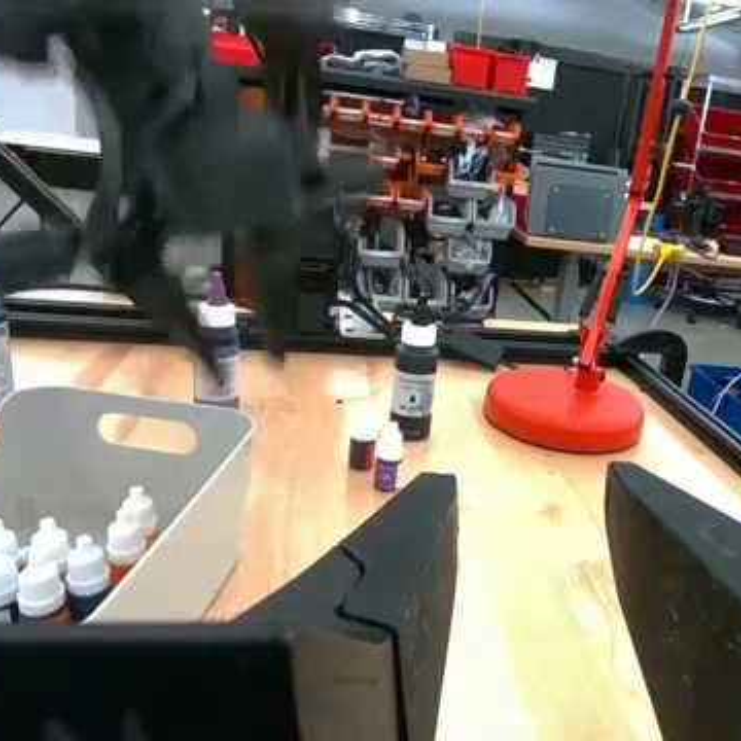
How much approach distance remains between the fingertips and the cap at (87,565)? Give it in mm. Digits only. 148
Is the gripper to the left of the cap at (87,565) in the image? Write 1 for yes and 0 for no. 0
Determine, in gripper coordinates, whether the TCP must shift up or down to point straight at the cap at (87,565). down
